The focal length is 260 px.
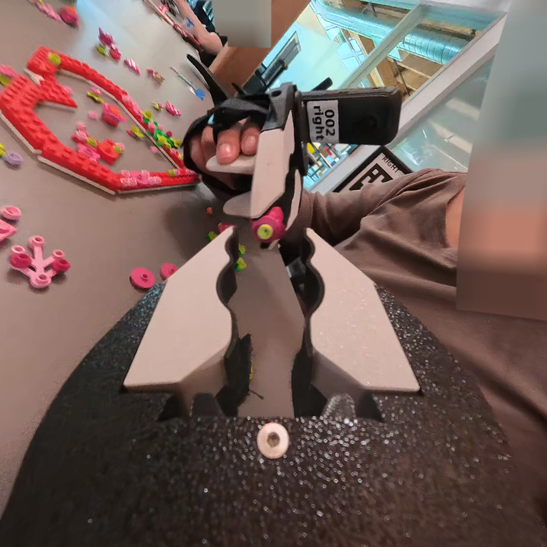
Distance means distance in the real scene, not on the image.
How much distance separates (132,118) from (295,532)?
0.374 m

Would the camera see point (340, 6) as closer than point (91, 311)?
No

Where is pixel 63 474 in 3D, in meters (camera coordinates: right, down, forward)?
(-0.038, 0.036, 0.050)

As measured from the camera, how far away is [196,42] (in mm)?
1290

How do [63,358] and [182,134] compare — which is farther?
[182,134]

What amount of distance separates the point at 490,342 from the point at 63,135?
39.9 cm

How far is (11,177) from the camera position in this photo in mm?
148

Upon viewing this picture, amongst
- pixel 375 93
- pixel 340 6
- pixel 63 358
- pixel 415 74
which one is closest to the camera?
pixel 63 358

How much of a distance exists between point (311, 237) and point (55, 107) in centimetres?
25.2

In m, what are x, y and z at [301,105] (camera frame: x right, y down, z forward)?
(0.026, -0.156, 0.233)

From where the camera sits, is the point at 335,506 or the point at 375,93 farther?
the point at 375,93

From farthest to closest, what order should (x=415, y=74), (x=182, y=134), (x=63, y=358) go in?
(x=415, y=74) → (x=182, y=134) → (x=63, y=358)

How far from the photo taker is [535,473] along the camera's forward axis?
0.211m

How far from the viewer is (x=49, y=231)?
147 mm

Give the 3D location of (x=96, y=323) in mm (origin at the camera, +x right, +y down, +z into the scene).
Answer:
(-93, 25, 139)

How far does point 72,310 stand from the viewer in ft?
0.439

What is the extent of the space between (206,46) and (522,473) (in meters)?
2.047

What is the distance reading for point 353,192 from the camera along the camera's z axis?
1.442ft

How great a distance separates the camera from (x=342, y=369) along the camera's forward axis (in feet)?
0.223

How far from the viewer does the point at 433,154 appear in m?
2.351

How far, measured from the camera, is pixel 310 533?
4.2cm

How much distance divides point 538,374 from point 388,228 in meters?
0.209

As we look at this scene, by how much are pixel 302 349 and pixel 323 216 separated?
245 millimetres
